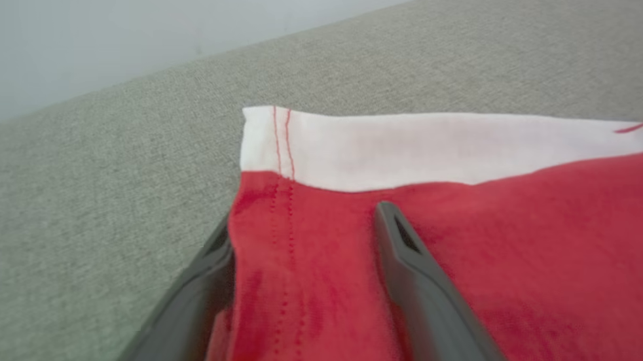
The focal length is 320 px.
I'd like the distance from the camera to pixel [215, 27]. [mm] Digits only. 335
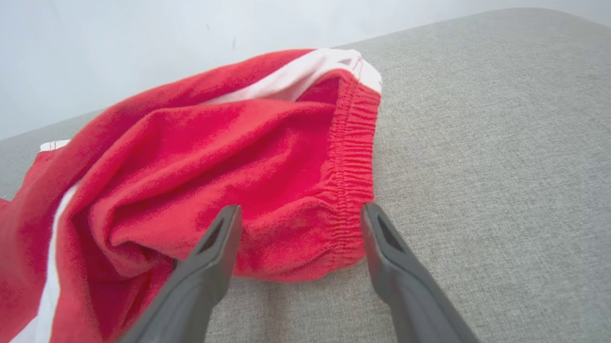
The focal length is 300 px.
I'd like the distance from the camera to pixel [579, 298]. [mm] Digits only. 108
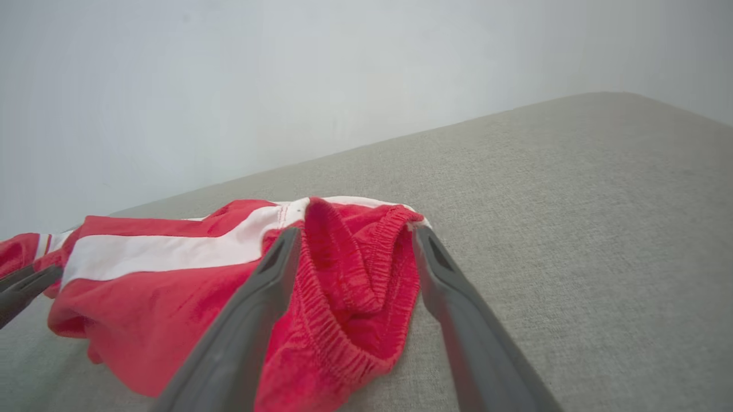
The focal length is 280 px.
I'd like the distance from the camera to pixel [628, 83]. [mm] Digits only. 482
